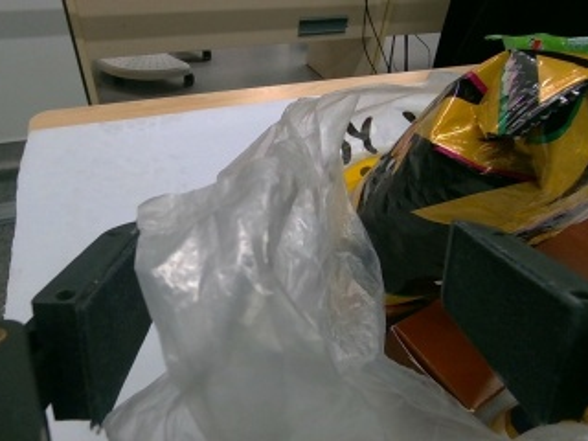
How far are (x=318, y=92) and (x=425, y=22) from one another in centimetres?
141.9

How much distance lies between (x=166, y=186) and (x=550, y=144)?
29.5 cm

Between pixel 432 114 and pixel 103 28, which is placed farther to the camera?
pixel 103 28

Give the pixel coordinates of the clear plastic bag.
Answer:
(256,304)

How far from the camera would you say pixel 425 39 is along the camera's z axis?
6.025 feet

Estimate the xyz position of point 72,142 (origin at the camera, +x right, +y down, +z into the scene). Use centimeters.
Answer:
(-22.4, -7.9, 38.2)

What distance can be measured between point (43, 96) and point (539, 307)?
150.2 cm

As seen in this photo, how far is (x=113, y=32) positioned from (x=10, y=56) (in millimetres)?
316

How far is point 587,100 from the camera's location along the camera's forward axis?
11.2cm

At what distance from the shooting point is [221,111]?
1.512ft

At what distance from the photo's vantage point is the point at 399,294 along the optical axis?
19.8cm

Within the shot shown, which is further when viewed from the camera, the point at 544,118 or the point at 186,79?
the point at 186,79

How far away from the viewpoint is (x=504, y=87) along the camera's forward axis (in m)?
0.123

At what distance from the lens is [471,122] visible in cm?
14.2

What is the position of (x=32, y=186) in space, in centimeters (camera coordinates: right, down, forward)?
(-22.8, -3.0, 32.6)

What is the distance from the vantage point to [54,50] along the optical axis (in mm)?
1164

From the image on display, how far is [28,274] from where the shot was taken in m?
0.258

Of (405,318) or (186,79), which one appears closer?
(405,318)
